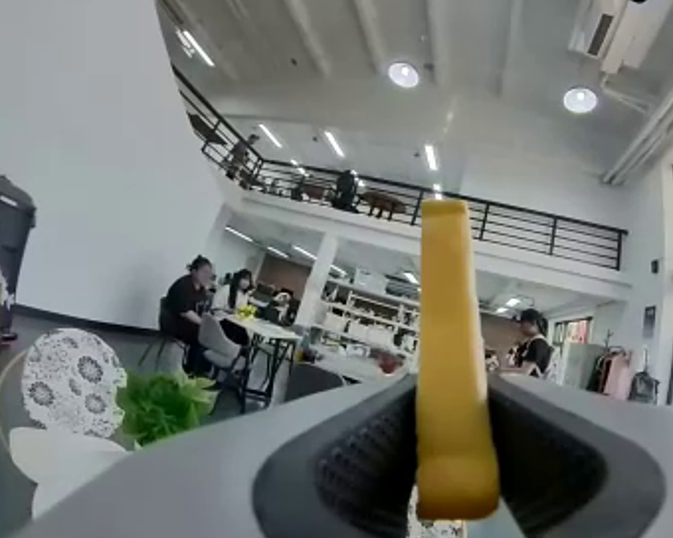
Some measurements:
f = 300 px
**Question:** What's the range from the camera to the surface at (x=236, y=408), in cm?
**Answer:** roughly 295.8 cm

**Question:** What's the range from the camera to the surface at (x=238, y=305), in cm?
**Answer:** roughly 402.5 cm

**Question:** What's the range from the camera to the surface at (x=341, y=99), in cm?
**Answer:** roughly 653.3 cm

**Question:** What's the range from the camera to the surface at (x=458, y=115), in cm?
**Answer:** roughly 531.9 cm

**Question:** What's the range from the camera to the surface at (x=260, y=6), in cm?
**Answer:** roughly 518.4 cm

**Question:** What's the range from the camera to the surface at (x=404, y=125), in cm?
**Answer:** roughly 579.7 cm

